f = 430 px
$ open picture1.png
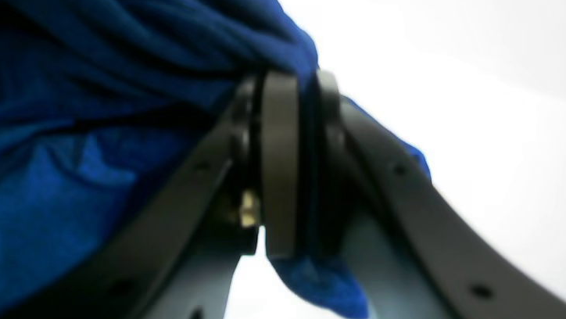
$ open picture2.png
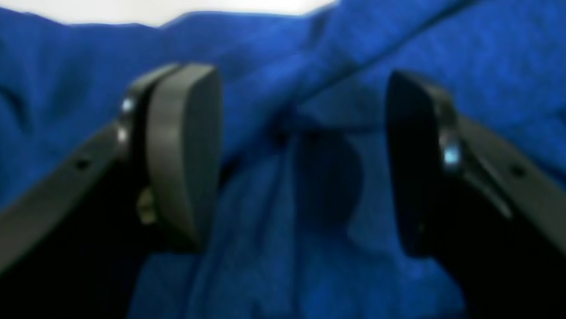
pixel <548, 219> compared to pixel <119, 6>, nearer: pixel <548, 219>
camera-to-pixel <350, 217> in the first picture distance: 0.091 m
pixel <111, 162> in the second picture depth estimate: 0.080 m
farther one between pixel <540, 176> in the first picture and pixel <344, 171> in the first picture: pixel <540, 176> in the first picture
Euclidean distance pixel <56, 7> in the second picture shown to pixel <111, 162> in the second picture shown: 0.209 m
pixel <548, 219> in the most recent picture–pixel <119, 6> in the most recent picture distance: 0.224 m
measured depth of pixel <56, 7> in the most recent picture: 0.243 m
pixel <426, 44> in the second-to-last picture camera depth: 0.325 m
